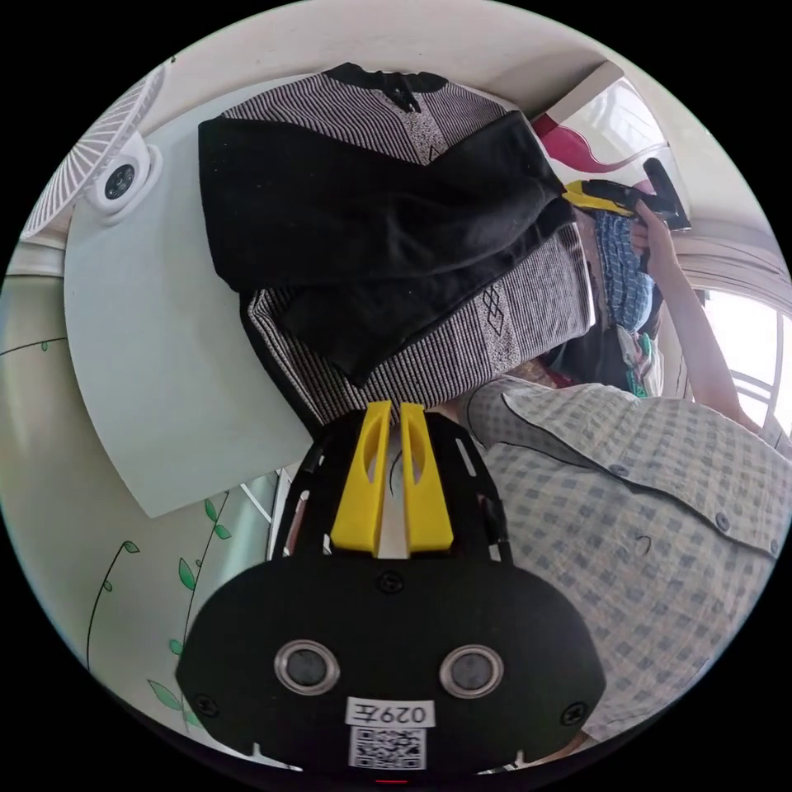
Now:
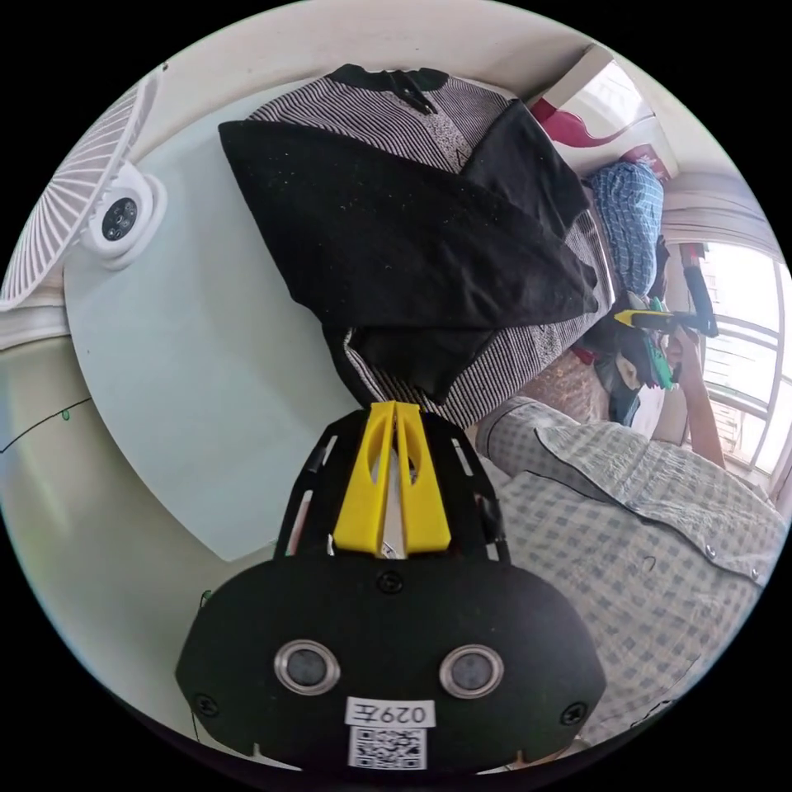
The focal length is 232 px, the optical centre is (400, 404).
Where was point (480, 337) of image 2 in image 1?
[416, 323]
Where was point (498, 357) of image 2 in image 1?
[438, 351]
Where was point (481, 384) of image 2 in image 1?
[414, 376]
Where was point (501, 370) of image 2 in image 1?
[440, 366]
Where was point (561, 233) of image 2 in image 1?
[535, 237]
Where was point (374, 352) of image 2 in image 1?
[294, 325]
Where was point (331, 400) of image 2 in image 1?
[253, 367]
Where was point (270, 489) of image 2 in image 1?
[191, 448]
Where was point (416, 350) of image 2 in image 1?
[339, 327]
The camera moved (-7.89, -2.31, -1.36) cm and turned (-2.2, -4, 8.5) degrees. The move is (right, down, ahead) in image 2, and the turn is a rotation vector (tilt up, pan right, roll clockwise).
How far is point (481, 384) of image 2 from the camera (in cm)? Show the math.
Match in image 1: (414, 376)
Lens distortion: small
Without the rotation = (414, 376) rotated by (2.2, 4, -8.5) degrees = (425, 364)
Parallax in x = 425 - 481 = -56 px
Pixels from centre = 425 - 400 = 25 px
Depth = (focal length * move right - pixels from centre * move ahead) / parallax = (232 * (-7.89) - 25 * (-1.36)) / (-56) = (-1830.48 - (-34)) / (-56) = -1796.48 / (-56) = 32.1 cm
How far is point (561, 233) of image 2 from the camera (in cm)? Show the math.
Match in image 1: (535, 237)
Lens distortion: too large to triangulate
Depth ~ 29.1 cm
